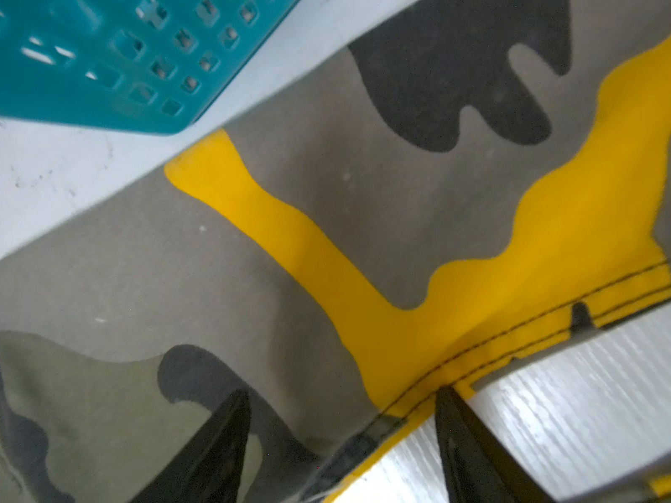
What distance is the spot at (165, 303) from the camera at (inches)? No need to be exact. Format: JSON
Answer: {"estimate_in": 5}
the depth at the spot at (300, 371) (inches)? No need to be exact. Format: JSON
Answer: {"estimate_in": 4}
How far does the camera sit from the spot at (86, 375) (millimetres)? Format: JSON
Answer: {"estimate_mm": 134}
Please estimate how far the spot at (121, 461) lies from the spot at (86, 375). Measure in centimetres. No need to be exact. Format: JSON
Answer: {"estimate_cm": 4}
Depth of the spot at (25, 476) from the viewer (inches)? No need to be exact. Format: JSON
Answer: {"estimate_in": 5}
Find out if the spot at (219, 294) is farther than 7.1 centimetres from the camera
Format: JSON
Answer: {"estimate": true}
